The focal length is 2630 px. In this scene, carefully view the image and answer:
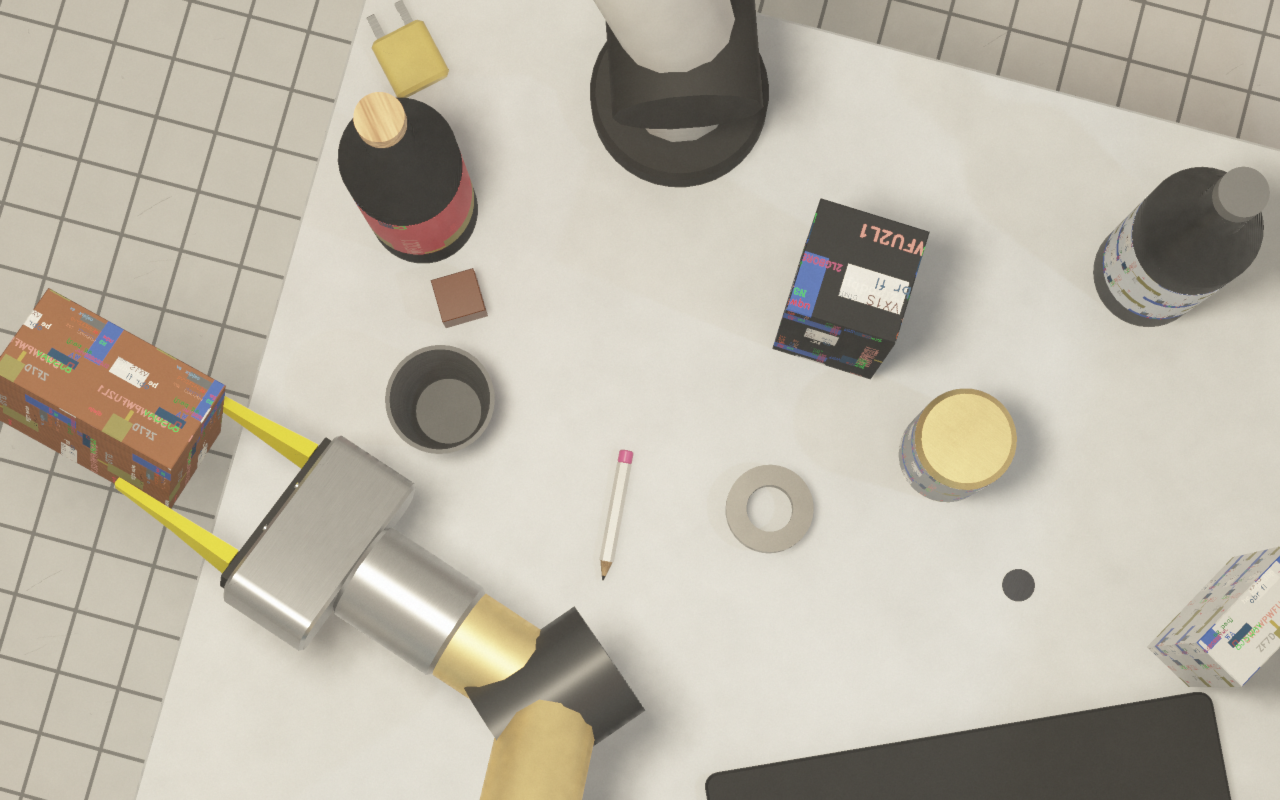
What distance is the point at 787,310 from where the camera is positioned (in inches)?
64.48

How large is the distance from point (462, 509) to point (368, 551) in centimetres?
22.0

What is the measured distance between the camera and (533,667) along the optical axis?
1589 mm

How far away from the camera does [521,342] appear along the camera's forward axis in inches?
71.98

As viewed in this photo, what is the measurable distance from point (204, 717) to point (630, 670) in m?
0.29

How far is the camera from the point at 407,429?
1.77 m

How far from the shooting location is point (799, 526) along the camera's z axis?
5.886ft

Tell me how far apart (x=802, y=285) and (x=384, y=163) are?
26.9cm

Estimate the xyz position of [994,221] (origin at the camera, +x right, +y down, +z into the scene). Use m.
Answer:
(0.247, -0.124, 1.836)

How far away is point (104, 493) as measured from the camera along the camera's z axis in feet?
8.24

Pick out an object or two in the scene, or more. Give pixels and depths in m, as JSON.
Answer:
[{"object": "cup", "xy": [439, 399], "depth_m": 1.820}]

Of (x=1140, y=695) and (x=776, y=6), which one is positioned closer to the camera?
(x=1140, y=695)

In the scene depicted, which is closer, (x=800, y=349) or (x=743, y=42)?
(x=743, y=42)

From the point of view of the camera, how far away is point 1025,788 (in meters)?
1.78

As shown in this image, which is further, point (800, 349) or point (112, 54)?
point (112, 54)

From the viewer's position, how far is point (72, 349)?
1606 mm

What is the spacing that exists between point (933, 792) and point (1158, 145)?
1.564 ft

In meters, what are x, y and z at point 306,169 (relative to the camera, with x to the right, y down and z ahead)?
(-0.322, -0.223, 2.544)
